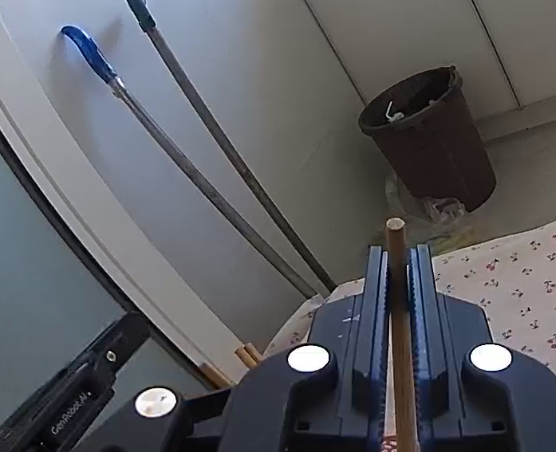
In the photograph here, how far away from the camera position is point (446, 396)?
0.075 metres

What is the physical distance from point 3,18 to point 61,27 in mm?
103

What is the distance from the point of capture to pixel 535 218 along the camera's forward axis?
0.937 meters

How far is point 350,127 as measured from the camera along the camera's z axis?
1244 millimetres

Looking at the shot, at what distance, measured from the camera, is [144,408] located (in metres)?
0.076

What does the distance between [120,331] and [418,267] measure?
19.5 centimetres

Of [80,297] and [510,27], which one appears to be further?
[510,27]

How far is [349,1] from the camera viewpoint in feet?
3.723

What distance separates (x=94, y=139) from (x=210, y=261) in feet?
0.909

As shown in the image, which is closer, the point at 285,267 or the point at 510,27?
the point at 285,267

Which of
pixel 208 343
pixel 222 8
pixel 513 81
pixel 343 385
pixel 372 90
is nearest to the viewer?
pixel 343 385

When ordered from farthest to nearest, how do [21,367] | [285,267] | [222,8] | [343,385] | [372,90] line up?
[372,90] > [222,8] > [285,267] > [21,367] > [343,385]

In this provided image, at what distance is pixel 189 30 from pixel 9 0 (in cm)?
38.0

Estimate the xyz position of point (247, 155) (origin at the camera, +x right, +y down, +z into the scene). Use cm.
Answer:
(-6.0, -13.6, 95.3)

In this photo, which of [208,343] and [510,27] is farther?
[510,27]

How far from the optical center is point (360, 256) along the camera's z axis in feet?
3.777

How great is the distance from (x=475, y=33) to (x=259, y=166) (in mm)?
614

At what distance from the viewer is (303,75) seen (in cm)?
113.7

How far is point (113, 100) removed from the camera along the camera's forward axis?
731 mm

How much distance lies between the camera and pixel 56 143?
537mm

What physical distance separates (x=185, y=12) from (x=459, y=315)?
0.926 m

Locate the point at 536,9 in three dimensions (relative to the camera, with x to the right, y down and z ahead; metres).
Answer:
(0.582, -0.494, 0.933)

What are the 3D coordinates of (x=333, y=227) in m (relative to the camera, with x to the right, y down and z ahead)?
(0.125, 0.003, 1.106)
